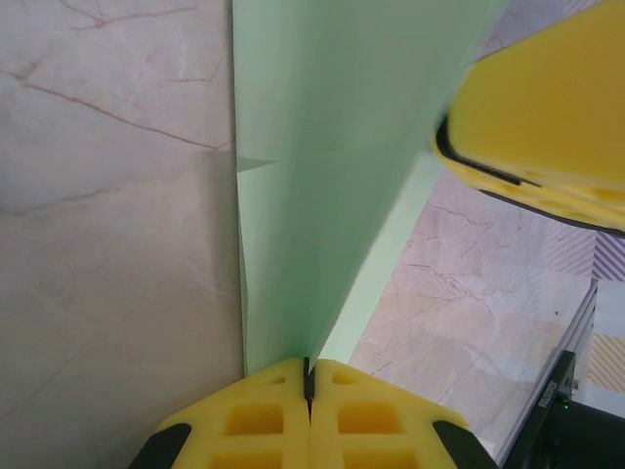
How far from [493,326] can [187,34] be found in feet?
0.691

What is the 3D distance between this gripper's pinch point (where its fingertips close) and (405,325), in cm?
5.6

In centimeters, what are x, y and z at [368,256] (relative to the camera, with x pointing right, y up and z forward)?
(1.8, -0.6, 11.4)

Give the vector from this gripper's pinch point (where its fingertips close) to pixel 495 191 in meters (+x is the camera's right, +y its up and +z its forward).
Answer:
(0.048, 0.047, 0.006)

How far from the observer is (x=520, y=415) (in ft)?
0.946

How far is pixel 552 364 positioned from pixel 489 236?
0.846 feet

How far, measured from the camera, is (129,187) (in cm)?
6.2

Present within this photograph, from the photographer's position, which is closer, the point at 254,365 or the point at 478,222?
the point at 254,365

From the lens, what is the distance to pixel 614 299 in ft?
1.785

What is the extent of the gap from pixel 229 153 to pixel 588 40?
0.061 m

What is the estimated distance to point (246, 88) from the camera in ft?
0.244

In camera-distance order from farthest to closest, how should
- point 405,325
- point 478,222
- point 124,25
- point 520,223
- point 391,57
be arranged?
point 520,223, point 478,222, point 405,325, point 391,57, point 124,25

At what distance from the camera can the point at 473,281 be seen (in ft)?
0.594

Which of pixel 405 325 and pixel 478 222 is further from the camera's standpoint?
pixel 478 222

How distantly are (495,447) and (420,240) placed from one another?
0.639ft

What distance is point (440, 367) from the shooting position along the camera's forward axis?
164 millimetres

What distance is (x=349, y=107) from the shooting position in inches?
3.23

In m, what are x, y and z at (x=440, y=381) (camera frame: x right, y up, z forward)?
(0.058, -0.064, 0.166)

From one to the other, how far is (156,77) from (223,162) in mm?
18

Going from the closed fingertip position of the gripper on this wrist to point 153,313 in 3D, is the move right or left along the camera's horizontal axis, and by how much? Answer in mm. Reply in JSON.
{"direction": "left", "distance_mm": 28}

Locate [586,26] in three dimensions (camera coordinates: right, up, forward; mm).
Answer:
(41, 30, 55)

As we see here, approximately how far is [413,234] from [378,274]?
0.023 m

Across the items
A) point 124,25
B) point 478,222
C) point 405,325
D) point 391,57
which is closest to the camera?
point 124,25

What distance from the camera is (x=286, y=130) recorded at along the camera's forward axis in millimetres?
81

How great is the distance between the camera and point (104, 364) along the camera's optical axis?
0.203ft

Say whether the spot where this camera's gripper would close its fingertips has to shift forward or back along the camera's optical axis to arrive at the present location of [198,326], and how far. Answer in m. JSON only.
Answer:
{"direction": "back", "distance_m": 0.019}

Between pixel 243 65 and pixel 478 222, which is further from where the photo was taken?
pixel 478 222
